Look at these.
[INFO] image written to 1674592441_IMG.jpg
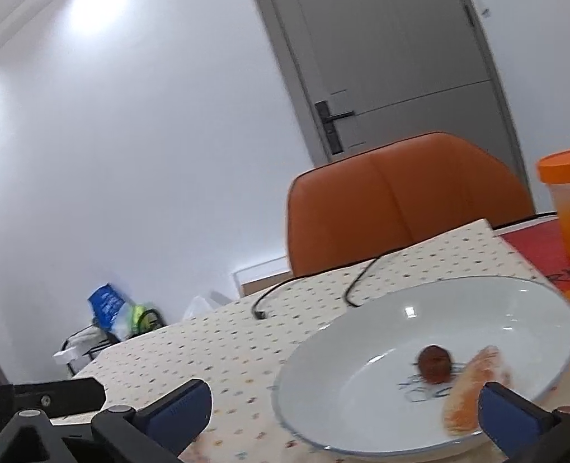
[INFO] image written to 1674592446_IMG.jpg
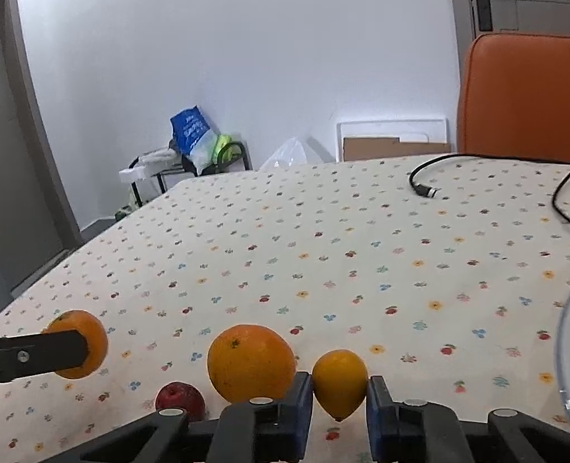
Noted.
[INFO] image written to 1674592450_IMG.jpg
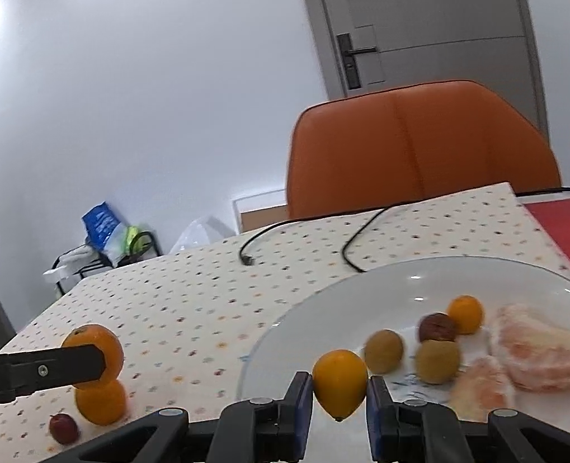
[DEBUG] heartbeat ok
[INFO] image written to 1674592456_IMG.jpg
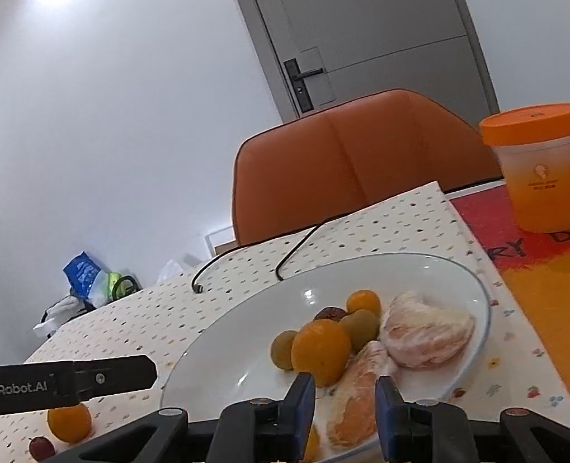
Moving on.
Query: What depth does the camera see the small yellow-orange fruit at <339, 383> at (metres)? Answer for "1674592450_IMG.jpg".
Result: 0.124
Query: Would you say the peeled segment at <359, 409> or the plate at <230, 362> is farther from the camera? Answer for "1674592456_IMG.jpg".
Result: plate
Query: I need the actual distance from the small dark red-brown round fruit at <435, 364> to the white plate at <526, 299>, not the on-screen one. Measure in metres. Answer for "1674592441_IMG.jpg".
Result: 0.087
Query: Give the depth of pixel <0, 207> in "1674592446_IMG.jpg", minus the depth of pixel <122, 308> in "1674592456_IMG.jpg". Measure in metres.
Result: 1.581
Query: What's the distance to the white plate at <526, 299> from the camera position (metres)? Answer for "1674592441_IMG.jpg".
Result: 0.269
